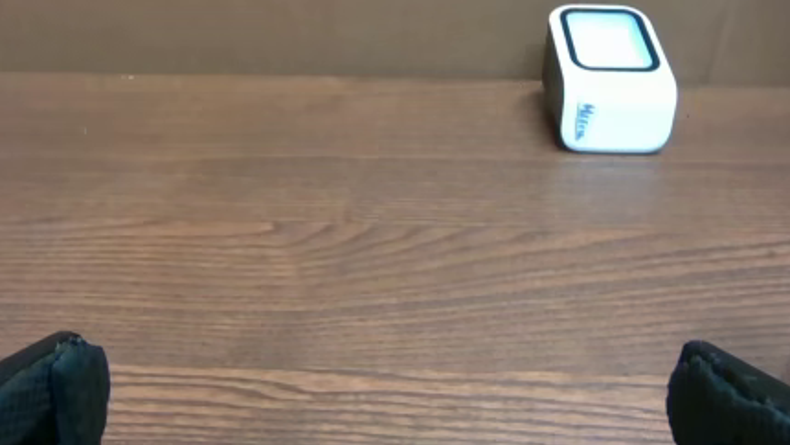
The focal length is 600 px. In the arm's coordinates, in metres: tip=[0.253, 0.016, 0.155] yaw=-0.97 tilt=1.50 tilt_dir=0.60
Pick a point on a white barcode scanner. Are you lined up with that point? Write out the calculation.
White barcode scanner: pixel (609, 81)
Where the gripper would land, going straight down: below the picture
Gap right in the picture ≈ 0.183 m
Gap up in the picture ≈ 0.373 m
Picture right, in the arm's axes = (cos(yaw), sin(yaw)) = (cos(-0.97), sin(-0.97)) = (0.565, -0.825)
Picture up, in the arm's axes = (-sin(yaw), cos(yaw)) = (0.825, 0.565)
Move = gap right × picture right + gap up × picture up = 0.183 × (0.565, -0.825) + 0.373 × (0.825, 0.565) = (0.411, 0.060) m
Target = tip + move = (0.253, 0.016) + (0.411, 0.060) = (0.664, 0.076) m
Length of the move = √(0.411² + 0.060²) = 0.415 m
Lined up (within 0.02 m)? 0.415 ≥ 0.02, so no
